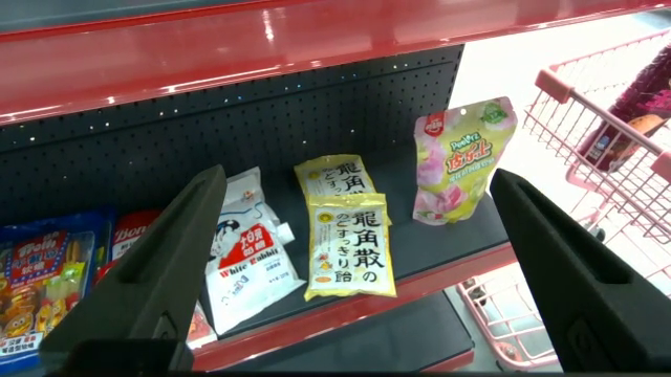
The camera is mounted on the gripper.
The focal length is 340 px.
I want to know how far the spot at pixel (293, 249) is from the camera. Reply in plain English. Along the camera's viewing axis, the spot at pixel (293, 249) is 557 millimeters out.
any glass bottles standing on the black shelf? No, the shelf only shows bags and pouches.
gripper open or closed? Open
The spot at pixel (273, 189) closer than the spot at pixel (101, 142)? no
Which sits closer to the camera, the spot at pixel (447, 284) or the spot at pixel (146, 49), in this frame? Reply in plain English. Between the spot at pixel (447, 284) and the spot at pixel (146, 49), the one that comes first in depth is the spot at pixel (146, 49).
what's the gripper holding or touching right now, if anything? Unclear, possibly the green and pink pouch
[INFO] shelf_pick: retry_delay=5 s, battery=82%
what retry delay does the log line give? The retry delay is 5 s.
How far off is the spot at pixel (318, 252) from the snack bags located at (351, 246)? Reply in plain English. The vector from the snack bags located at (351, 246) to the spot at pixel (318, 252) has a length of 53 millimeters.
